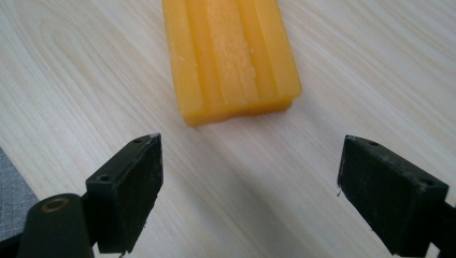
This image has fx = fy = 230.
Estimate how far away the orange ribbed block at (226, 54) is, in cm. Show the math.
Actual size ~ 6.9 cm
Edges: (171, 64), (288, 43)
Size in the image = sqrt((288 - 171)**2 + (64 - 43)**2) = 119 px
Distance = focal length * actual size / size in the image = 230 * 6.9 / 119 = 13.3 cm
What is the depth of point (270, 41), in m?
0.14
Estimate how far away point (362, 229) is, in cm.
14.9
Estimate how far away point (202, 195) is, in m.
0.15
